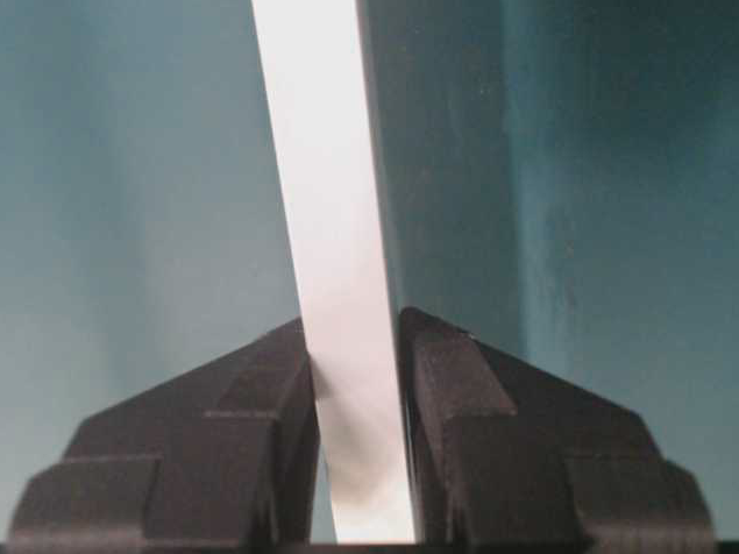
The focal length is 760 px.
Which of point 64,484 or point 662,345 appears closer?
point 64,484

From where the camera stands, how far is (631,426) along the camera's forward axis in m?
0.089

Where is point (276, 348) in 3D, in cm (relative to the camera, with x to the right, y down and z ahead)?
(-1.5, 1.2, 12.3)

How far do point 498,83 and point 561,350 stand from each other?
79 mm

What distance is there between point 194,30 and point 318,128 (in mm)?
89

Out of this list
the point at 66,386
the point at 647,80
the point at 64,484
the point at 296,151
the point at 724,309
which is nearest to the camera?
the point at 64,484

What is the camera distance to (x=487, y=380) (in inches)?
4.12

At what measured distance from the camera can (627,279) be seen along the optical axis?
207 mm

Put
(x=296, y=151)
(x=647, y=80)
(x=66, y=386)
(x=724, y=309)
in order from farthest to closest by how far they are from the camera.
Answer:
(x=66, y=386)
(x=724, y=309)
(x=647, y=80)
(x=296, y=151)

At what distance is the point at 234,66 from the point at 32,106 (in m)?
0.055

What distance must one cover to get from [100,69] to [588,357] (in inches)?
6.04

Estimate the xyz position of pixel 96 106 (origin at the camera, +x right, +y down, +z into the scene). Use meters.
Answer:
(-0.071, -0.044, 0.196)

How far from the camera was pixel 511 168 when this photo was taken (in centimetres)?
19.6

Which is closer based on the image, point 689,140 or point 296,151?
point 296,151

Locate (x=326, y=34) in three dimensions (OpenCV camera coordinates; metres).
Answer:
(-0.006, -0.035, 0.110)

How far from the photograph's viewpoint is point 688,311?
209 mm

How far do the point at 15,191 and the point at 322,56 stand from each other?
0.133 metres

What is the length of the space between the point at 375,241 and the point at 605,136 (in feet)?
0.316

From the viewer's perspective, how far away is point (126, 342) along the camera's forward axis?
8.91 inches

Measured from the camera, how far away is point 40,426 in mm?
242

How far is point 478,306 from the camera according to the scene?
213 mm

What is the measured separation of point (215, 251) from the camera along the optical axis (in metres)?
0.212
